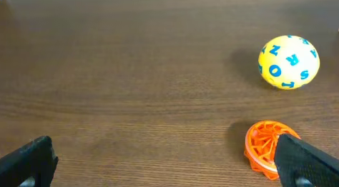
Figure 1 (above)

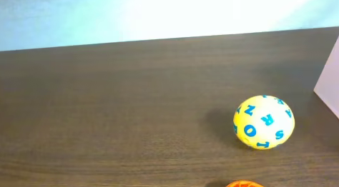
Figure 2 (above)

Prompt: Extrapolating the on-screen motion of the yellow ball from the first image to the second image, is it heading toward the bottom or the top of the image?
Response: The bottom

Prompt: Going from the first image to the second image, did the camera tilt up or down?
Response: Up

